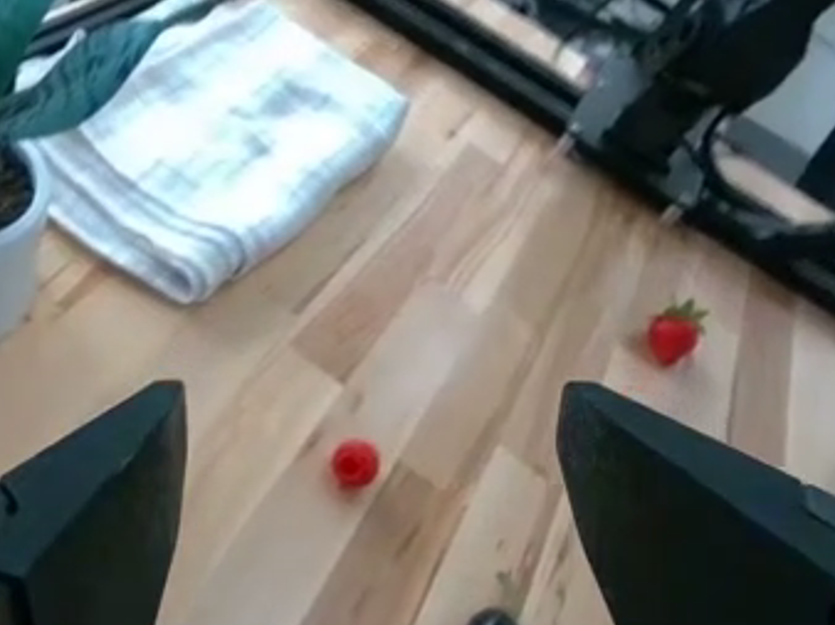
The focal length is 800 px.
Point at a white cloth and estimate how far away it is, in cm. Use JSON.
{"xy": [248, 119], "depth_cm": 52.3}
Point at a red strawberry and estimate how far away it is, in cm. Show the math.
Pixel: (675, 329)
Endpoints: (652, 355), (697, 310)
Size in the image = sqrt((697 - 652)**2 + (355 - 310)**2) = 64 px
True size ~ 4.3 cm
Distance = focal length * true size / size in the image = 800 * 4.3 / 64 = 53.8 cm
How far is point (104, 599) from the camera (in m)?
0.074
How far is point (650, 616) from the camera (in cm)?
8.4
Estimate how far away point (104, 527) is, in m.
0.073
